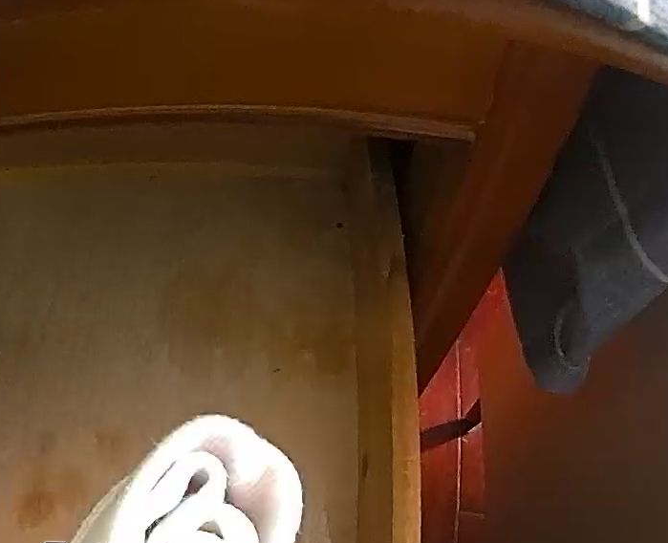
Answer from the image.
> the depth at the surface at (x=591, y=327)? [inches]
About 7.7 inches from the camera.
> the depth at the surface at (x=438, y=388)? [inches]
About 22.3 inches from the camera.
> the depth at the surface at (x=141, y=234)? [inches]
About 12.2 inches from the camera.
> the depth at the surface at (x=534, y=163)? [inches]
About 7.3 inches from the camera.
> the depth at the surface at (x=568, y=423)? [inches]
About 12.2 inches from the camera.
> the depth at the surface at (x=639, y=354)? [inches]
About 9.8 inches from the camera.
